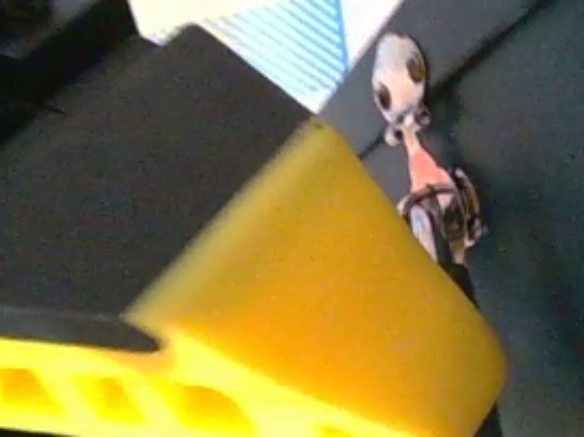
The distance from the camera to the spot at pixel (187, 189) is 3.8 in.
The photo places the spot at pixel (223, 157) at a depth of 3.9 in.
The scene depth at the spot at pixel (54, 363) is 3.7 in.
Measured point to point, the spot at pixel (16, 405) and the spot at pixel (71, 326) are 0.9 in apart.
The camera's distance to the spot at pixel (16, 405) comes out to 4.1 in.
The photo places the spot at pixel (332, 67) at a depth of 30.0 in.
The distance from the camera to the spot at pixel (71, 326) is 3.5 in.
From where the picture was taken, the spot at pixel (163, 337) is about 3.4 in away.
